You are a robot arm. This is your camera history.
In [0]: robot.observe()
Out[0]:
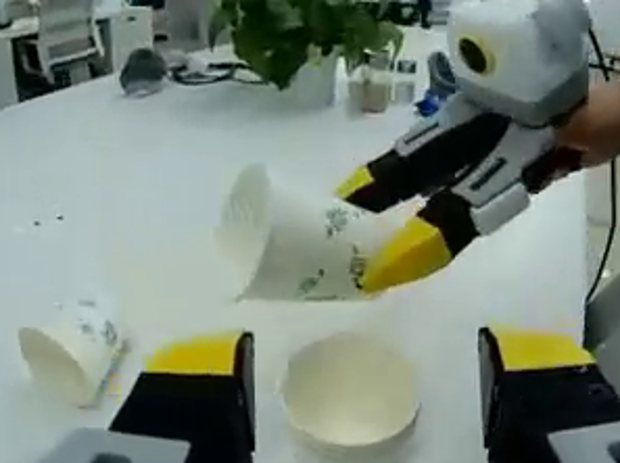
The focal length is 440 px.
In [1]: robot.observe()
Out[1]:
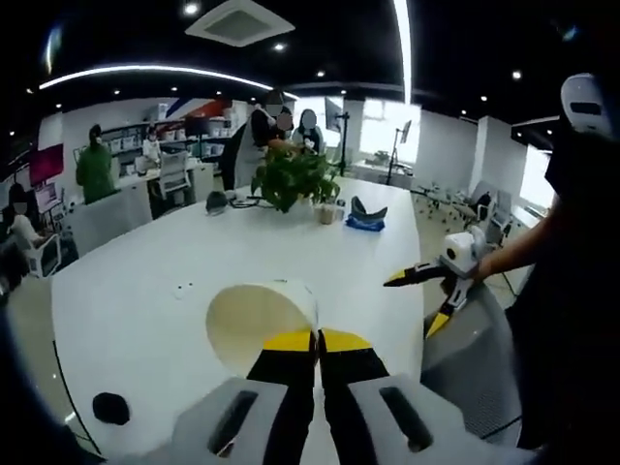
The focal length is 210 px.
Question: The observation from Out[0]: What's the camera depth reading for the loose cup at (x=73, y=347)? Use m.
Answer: 0.272 metres.

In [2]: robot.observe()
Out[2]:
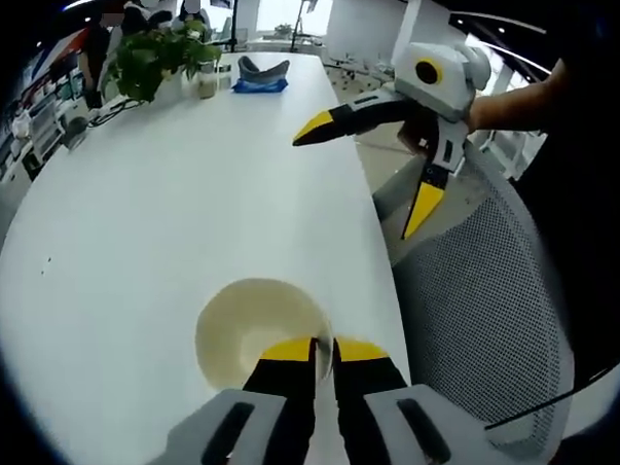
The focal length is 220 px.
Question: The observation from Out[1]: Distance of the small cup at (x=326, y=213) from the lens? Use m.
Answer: 0.912 metres.

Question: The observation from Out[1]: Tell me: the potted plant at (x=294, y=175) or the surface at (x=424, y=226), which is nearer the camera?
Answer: The potted plant at (x=294, y=175).

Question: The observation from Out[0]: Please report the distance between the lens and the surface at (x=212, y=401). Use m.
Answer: 0.085 metres.

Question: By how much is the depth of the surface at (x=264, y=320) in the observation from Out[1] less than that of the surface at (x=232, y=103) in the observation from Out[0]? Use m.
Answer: 0.793 metres.

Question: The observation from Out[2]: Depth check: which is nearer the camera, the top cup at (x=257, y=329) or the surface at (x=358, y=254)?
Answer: The top cup at (x=257, y=329).

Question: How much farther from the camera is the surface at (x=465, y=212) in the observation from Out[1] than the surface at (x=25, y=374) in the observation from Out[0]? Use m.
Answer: 2.089 metres.

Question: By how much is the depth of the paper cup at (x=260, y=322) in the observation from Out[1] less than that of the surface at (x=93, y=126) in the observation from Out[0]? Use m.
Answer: 0.681 metres.

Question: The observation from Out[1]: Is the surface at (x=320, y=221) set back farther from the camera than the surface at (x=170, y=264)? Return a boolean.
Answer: True

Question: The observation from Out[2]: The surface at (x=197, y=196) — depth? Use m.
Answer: 0.290 metres.

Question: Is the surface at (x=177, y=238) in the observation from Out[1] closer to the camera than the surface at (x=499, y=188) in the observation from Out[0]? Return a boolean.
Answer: False

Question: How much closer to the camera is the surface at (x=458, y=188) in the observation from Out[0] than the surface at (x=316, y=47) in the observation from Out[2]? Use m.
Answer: 2.014 metres.

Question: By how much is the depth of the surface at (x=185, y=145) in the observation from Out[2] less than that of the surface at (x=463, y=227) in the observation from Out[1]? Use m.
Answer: 2.866 metres.

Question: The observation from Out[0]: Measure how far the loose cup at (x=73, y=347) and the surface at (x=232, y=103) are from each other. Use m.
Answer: 0.718 metres.

